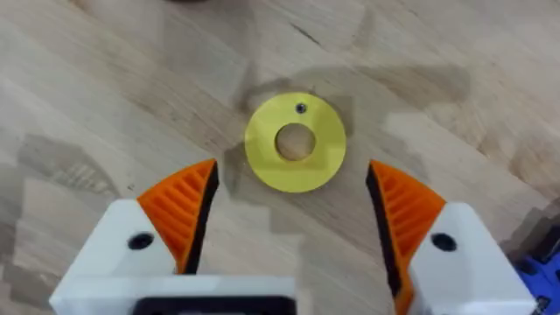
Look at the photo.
How wide is the yellow disc where the fingers would close on it? Roughly is fine.
Answer: around 9 centimeters
Could you estimate how far the yellow disc is from the camera? Roughly is fine.
Answer: around 30 centimeters
Quick check: how far is the screw @ (302, 108) from the yellow disc @ (295, 142)? Roughly is fine.
Answer: around 4 centimeters
For this image, determine the depth of the screw. Roughly is fine.
Answer: around 28 centimeters
